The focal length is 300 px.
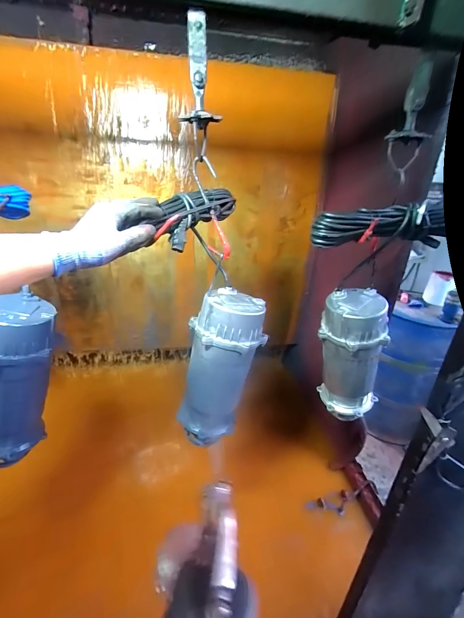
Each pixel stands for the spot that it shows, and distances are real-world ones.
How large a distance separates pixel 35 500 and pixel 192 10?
1413 millimetres

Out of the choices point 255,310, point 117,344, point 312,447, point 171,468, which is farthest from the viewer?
point 117,344

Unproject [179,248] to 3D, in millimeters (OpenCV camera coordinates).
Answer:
(-100, -114, 574)

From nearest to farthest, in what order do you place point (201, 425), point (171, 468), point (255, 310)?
point (255, 310)
point (201, 425)
point (171, 468)

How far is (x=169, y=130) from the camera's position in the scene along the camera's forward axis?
3.871ft

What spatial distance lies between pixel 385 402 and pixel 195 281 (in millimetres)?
1326

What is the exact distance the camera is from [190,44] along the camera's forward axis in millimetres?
479

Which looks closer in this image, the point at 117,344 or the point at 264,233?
the point at 264,233

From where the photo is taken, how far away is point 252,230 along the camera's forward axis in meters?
1.35

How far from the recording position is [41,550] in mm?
956

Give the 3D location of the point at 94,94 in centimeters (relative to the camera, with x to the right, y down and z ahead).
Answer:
(-50.2, -77.9, 110.8)

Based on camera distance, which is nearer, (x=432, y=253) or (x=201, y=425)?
(x=201, y=425)

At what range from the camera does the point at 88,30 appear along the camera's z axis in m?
1.15

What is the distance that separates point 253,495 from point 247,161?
4.315 feet

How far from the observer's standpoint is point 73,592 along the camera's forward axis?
2.918 ft

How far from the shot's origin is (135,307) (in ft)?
4.70

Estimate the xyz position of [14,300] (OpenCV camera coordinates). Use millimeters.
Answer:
(-430, -16, 603)

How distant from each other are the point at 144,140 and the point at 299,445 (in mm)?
1412

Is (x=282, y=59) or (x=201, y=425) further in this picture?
(x=282, y=59)

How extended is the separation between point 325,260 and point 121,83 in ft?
3.60

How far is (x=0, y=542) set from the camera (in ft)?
3.14

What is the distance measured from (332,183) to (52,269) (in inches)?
45.54

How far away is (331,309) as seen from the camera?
27.48 inches
